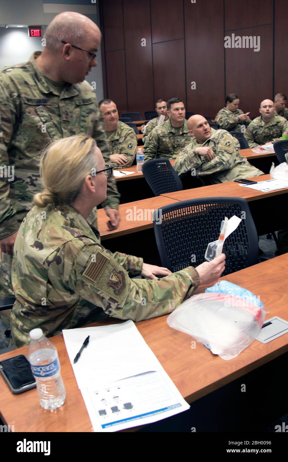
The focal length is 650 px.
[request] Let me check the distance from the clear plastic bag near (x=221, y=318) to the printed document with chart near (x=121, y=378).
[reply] 0.38 meters
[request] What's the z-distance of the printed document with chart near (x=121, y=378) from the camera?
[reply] 1.74 meters
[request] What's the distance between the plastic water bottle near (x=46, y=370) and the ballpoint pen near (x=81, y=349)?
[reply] 0.23 meters
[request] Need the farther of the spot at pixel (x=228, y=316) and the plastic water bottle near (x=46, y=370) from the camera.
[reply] the spot at pixel (x=228, y=316)
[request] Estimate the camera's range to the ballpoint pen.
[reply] 1.85 meters
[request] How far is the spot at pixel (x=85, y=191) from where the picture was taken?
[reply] 1.97 meters
